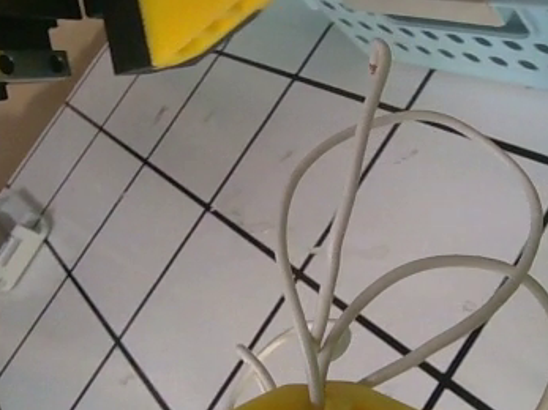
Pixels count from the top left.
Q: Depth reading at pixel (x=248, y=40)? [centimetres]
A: About 45.6 cm.
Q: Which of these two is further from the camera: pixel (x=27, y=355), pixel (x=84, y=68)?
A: Pixel (x=84, y=68).
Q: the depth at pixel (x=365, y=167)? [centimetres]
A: About 32.3 cm.
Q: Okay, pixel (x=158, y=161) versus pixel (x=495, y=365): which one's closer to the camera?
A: Pixel (x=495, y=365).
